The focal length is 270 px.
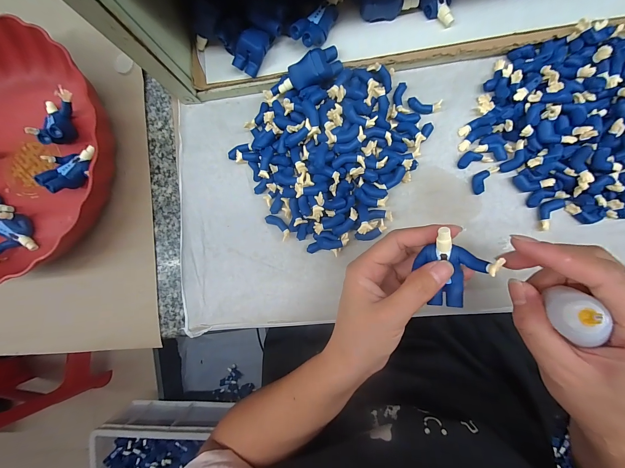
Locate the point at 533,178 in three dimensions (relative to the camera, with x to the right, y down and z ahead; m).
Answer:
(0.191, -0.048, 0.230)

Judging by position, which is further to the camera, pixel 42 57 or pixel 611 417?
pixel 42 57

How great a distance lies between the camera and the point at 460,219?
241mm

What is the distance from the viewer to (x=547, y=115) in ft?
0.701

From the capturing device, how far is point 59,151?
0.281m

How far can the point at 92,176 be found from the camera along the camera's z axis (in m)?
0.224

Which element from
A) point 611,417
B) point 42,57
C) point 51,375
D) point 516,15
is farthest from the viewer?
point 51,375

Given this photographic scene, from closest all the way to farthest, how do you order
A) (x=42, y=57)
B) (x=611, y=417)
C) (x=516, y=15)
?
(x=611, y=417)
(x=516, y=15)
(x=42, y=57)

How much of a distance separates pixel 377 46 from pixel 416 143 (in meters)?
0.093

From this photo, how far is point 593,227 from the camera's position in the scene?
229 mm

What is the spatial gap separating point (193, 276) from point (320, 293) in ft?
0.416

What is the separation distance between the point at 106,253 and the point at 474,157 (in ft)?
1.239

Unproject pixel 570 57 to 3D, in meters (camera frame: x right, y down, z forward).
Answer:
(0.212, -0.145, 0.218)

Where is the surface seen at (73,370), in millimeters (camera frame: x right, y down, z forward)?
(-820, 469, 912)

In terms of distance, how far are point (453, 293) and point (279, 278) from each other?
0.150 metres

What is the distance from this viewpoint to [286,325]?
257mm

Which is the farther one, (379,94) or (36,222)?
(36,222)

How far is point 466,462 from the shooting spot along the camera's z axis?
185 mm

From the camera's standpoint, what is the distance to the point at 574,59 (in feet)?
0.708

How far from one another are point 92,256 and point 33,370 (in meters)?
1.319

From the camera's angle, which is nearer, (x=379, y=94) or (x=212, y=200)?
(x=379, y=94)

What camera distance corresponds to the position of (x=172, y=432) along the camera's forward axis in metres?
0.759

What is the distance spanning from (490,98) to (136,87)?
36.2cm
